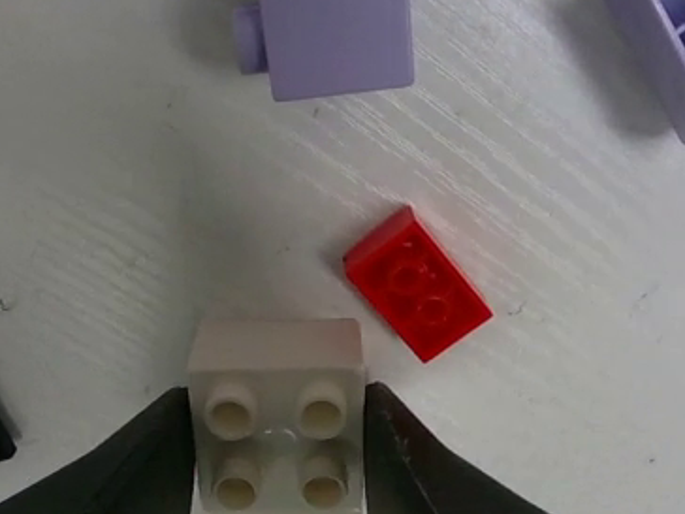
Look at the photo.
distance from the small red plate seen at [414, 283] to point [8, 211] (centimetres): 7.6
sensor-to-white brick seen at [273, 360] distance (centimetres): 13.3
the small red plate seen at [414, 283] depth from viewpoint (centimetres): 13.4
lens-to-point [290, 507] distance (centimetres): 14.2
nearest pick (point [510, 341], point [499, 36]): point [499, 36]
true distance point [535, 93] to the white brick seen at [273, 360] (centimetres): 6.5
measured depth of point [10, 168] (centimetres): 13.3
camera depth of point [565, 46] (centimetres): 13.0
